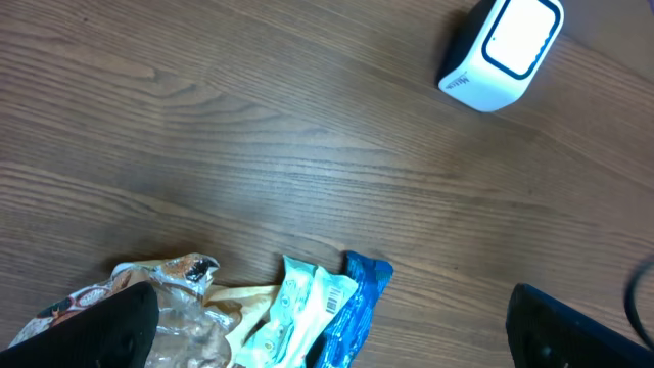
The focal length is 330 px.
Want to know: the small white barcode scanner or the pale green packet, nearer the gripper tips?

pale green packet

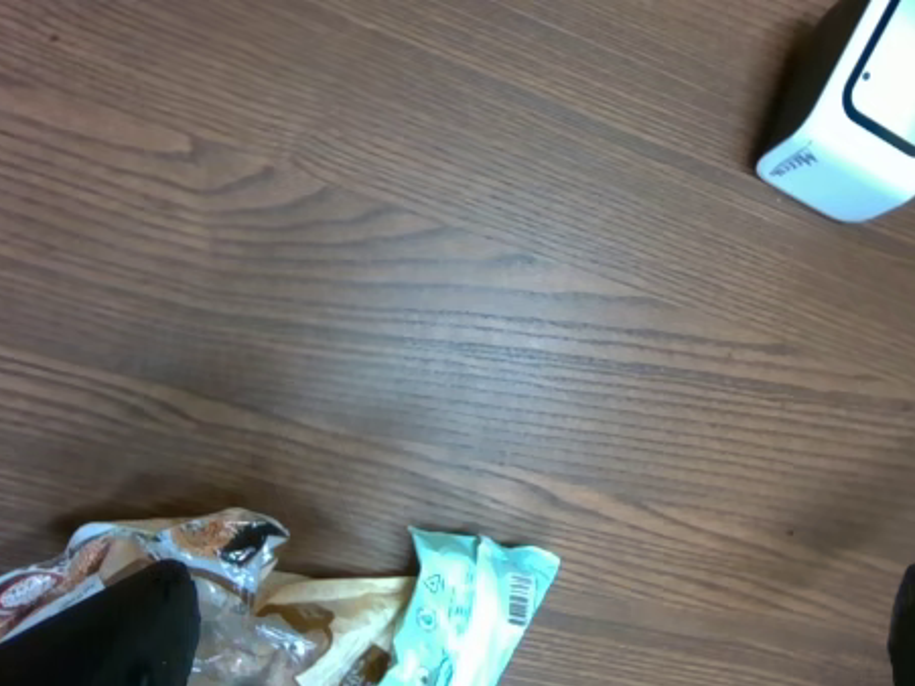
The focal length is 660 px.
Want to know: the small white barcode scanner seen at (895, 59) or the pale green packet, nearer the gripper tips?

pale green packet

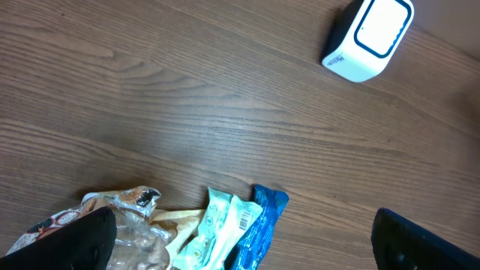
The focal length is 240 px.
Want to know: the small white barcode scanner or the pale green packet, nearer the gripper tips?

pale green packet

